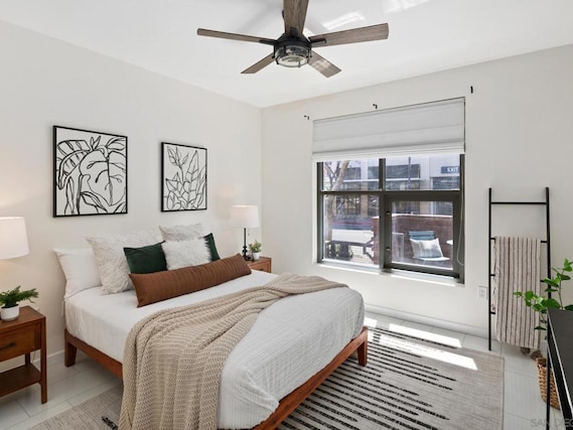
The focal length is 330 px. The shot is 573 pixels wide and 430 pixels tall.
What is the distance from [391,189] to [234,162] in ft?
6.59

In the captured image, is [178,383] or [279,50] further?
[279,50]

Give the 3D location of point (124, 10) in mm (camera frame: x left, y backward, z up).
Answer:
(1111, -2263, 1402)

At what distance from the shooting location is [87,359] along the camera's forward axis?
2771 millimetres

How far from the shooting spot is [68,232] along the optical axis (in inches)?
110

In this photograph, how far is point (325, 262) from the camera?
14.2ft

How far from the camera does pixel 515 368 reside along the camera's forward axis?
102 inches

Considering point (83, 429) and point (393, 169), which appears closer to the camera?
point (83, 429)

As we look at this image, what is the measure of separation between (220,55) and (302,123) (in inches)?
62.2

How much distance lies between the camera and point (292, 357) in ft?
5.95

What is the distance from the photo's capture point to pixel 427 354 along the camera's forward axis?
2.84m

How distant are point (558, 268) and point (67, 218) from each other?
4172 mm

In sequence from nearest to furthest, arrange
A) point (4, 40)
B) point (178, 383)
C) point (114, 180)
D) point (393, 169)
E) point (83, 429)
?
point (178, 383)
point (83, 429)
point (4, 40)
point (114, 180)
point (393, 169)

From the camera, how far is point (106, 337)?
217 cm

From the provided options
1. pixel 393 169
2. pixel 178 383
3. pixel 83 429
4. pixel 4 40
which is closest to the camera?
pixel 178 383

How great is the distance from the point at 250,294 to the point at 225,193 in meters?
2.07

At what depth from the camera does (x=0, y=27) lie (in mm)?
2409

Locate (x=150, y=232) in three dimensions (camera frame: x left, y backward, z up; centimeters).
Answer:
(128, -311, -16)

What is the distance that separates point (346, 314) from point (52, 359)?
2.41 m

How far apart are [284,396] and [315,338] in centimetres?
37

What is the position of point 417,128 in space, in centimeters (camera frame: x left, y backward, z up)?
(-138, -344, 91)

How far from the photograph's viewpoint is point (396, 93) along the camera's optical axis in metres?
3.56
